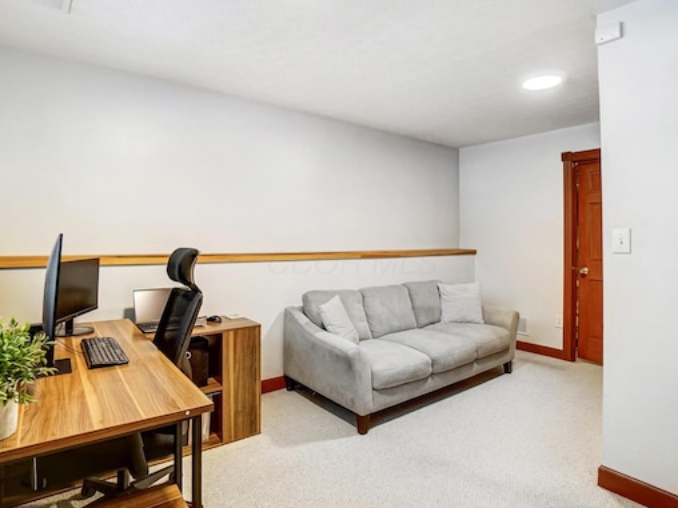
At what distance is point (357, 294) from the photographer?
3.59 m

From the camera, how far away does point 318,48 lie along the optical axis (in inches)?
95.5

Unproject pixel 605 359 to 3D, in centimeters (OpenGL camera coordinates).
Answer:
(133, -53, -197)

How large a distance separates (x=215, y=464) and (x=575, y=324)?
3.63 metres

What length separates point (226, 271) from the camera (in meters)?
3.14

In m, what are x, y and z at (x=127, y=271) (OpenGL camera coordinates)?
(-1.40, -0.12, -2.74)

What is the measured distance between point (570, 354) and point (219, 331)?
3.49 meters

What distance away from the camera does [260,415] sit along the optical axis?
8.84 feet

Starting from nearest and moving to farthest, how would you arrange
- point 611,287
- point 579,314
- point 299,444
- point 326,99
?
point 611,287 → point 299,444 → point 326,99 → point 579,314

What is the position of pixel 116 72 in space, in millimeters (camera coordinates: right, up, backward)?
(-1483, 1212, -2796)

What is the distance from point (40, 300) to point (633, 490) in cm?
333

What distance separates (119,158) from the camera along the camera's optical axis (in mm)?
2801

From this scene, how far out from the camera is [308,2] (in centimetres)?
195

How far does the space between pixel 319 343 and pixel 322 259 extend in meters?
0.97

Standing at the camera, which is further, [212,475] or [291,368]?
[291,368]

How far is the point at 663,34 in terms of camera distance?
1.78 meters

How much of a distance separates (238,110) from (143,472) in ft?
8.64

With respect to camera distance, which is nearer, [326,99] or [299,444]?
[299,444]

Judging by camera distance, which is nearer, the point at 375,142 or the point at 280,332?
the point at 280,332

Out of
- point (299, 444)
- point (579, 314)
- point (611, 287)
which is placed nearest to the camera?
point (611, 287)

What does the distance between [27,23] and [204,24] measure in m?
0.94

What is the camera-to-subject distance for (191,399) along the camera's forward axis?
1.31 meters

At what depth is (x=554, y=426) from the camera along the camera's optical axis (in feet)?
8.79
